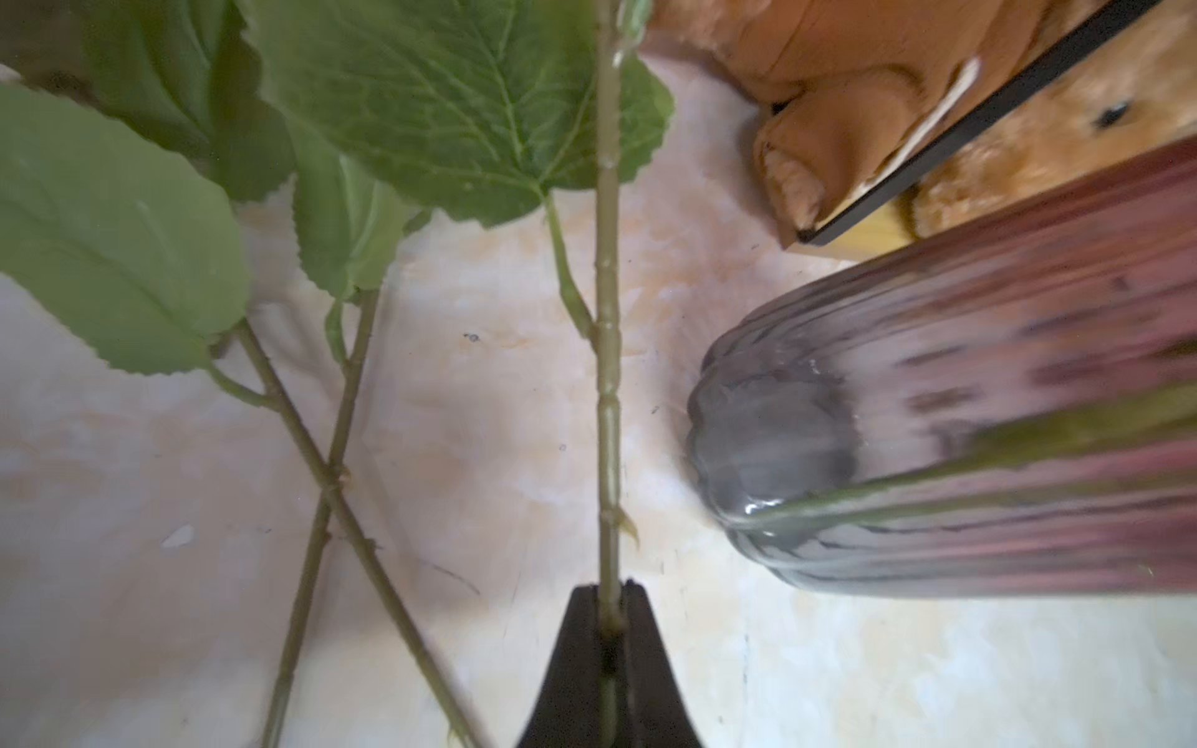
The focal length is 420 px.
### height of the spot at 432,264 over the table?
The spot at 432,264 is 0.0 cm above the table.

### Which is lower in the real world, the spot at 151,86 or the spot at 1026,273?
Of the spot at 151,86 and the spot at 1026,273, the spot at 151,86 is lower.

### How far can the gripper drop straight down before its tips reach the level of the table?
To bring its tips level with the table, the hand must descend 5.7 cm.

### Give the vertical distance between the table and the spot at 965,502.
The spot at 965,502 is 9.3 cm above the table.

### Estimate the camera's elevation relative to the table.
The camera is 15.8 cm above the table.

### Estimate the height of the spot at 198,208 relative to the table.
The spot at 198,208 is 4.4 cm above the table.

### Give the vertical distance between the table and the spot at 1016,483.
Relative to the table, the height of the spot at 1016,483 is 10.3 cm.

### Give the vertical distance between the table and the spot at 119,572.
Measured up from the table, the spot at 119,572 is at 0.0 cm.

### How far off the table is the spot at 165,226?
Measured up from the table, the spot at 165,226 is at 3.8 cm.

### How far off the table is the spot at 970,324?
Relative to the table, the height of the spot at 970,324 is 10.6 cm.

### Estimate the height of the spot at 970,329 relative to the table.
The spot at 970,329 is 10.6 cm above the table.

